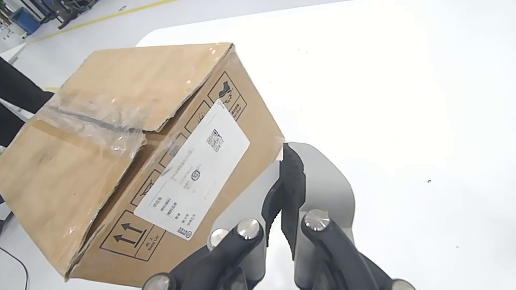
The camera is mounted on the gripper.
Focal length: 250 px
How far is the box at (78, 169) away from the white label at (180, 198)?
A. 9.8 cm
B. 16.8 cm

A

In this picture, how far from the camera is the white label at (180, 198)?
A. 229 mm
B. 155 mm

A

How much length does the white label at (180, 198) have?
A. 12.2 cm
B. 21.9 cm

A

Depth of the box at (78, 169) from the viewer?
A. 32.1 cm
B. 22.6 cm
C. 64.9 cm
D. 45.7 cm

B

